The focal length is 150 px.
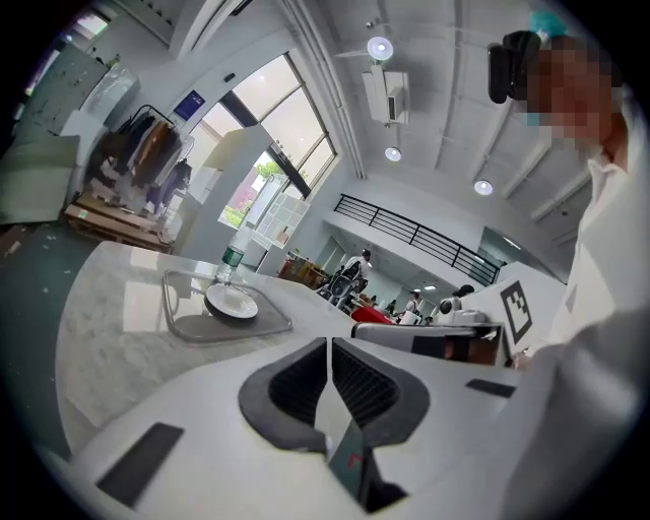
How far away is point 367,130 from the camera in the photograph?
14.517 feet

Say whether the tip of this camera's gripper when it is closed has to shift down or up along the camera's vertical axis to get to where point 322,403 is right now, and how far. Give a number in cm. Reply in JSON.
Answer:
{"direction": "down", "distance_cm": 23.7}

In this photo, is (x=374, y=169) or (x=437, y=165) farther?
(x=374, y=169)

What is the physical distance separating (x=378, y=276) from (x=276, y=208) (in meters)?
5.408

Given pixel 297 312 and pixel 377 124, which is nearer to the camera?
pixel 297 312

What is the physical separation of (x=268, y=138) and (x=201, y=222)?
1226mm

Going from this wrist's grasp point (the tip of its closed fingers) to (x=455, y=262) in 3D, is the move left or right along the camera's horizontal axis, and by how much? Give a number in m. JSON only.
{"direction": "right", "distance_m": 4.001}

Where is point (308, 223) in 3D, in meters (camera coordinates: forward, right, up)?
(4.955, -0.617, 1.244)

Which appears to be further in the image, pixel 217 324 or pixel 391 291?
pixel 391 291

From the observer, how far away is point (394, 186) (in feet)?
16.868

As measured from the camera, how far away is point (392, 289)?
6.702 m

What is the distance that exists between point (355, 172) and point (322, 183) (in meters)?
1.888

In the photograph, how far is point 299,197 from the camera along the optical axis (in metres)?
4.631

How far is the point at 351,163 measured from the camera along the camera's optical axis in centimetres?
512.3

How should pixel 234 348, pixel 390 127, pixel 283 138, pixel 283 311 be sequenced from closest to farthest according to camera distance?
pixel 234 348
pixel 283 311
pixel 283 138
pixel 390 127

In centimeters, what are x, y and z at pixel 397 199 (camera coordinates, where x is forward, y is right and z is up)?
(499.8, 253.1, 222.7)

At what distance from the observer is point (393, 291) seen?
668.0 cm

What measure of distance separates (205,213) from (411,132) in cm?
587.1

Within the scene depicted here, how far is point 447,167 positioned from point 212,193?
6.638 metres

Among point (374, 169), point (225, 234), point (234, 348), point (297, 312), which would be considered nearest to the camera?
point (234, 348)

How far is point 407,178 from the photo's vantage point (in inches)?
197.48

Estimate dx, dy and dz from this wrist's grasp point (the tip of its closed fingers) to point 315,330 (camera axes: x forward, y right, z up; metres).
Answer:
(0.454, -0.053, -0.215)

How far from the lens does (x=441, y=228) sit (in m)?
4.304

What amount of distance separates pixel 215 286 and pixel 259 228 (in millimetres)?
3500

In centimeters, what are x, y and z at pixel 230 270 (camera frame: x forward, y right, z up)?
(47.7, -33.3, -3.1)

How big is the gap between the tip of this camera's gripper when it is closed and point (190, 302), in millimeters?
370

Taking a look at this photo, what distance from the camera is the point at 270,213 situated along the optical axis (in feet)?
11.452
